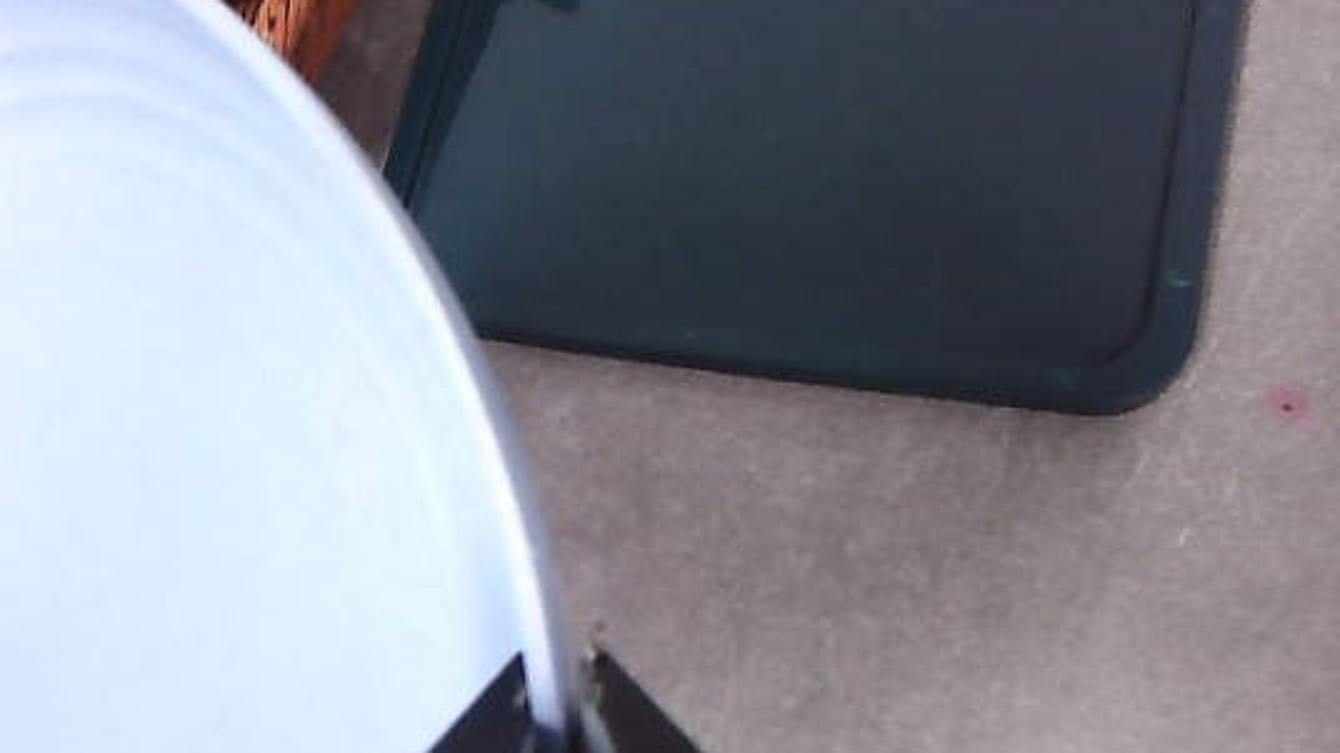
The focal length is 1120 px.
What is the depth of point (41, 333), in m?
0.18
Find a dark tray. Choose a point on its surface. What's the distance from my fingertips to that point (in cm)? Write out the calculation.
Where the fingertips would meet: at (569, 735), depth ≈ 12.3 cm
Dark tray: at (903, 153), depth ≈ 35.6 cm
Forward = object depth − fingertip depth = 35.6 − 12.3 = 23.3 cm
Right of the fingertips ≈ 10.7 cm
Down from the fingertips ≈ -12.7 cm
Straight-line distance = √(forward² + right² + down²) = √(23.3² + 10.7² + (-12.7)²) = 28.6 cm
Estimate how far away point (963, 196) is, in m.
0.35
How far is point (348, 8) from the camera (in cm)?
44.5
